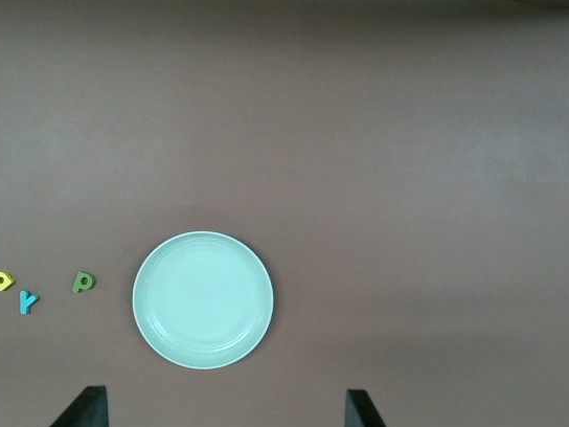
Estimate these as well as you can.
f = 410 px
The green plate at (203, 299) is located 0.44 m from the end effector's fingertips.
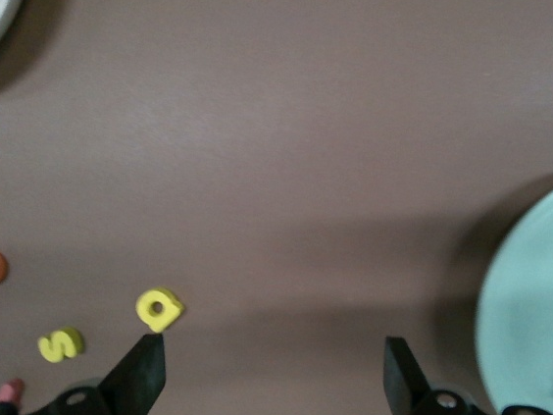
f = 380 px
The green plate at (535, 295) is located 0.17 m from the end effector's fingertips.
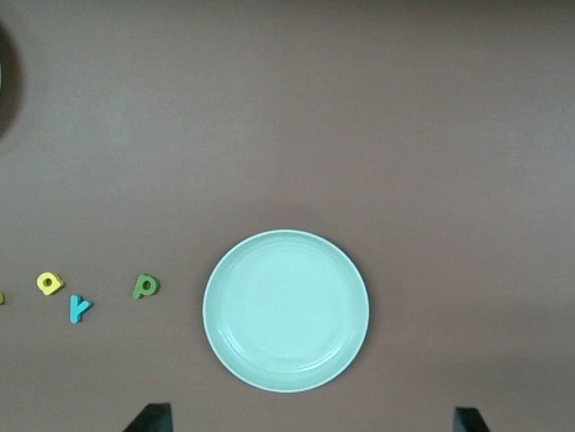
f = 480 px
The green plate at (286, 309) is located 0.44 m from the end effector's fingertips.
